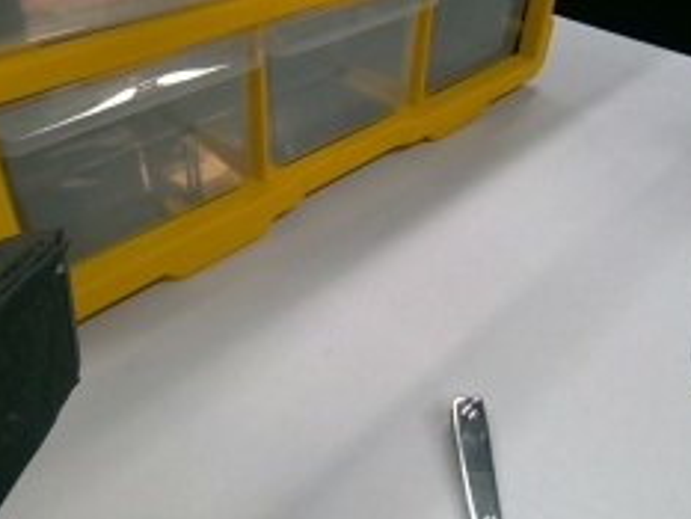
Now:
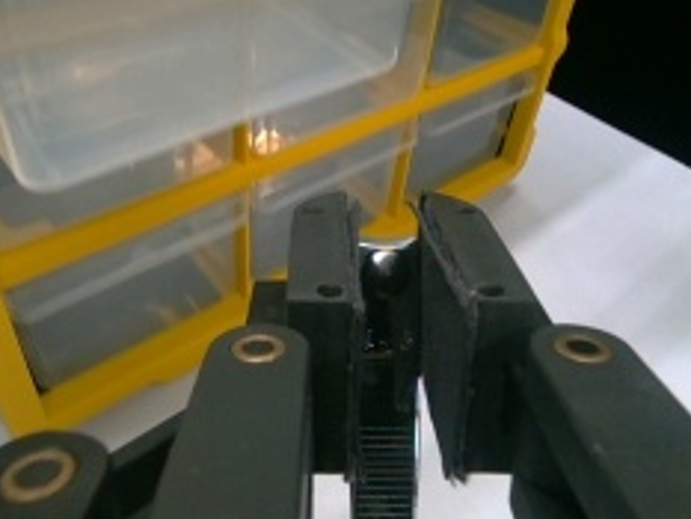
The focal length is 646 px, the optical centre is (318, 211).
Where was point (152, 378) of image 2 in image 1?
[166, 268]
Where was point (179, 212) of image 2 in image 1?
[186, 38]
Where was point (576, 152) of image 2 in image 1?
[595, 56]
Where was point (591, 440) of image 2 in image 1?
on the gripper
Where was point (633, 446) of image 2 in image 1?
on the gripper
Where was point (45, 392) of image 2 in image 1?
hidden
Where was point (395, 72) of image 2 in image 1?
out of view
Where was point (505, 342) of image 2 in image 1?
on the gripper
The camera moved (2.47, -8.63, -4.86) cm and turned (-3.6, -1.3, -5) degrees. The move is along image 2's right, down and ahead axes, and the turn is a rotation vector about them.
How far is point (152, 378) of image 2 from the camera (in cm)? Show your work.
Same point in image 1: (166, 268)
Lens distortion: small
Corrected for the turn = (166, 268) rotated by (3.6, 1.3, 5) degrees = (179, 214)
Disparity in y = 214 − 378 = -164 px
Pixels from centre = 214 − 211 = 3 px
Depth = (focal length × move down − pixels from centre × move ahead) ÷ disparity = (646 × (-8.63) − 3 × (-4.86)) ÷ (-164) = (-5574.98 − (-14.58)) ÷ (-164) = -5560.4 ÷ (-164) = 33.9 cm
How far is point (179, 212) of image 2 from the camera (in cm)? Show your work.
Same point in image 1: (186, 38)
Lens distortion: small
Corrected for the turn = (186, 38) rotated by (3.6, 1.3, 5) degrees = (216, -16)
Disparity in y = -16 − 212 = -228 px
Pixels from centre = -16 − 211 = -227 px
Depth = (focal length × move down − pixels from centre × move ahead) ÷ disparity = (646 × (-8.63) − (-227) × (-4.86)) ÷ (-228) = (-5574.98 − 1103.22) ÷ (-228) = -6678.2 ÷ (-228) = 29.3 cm
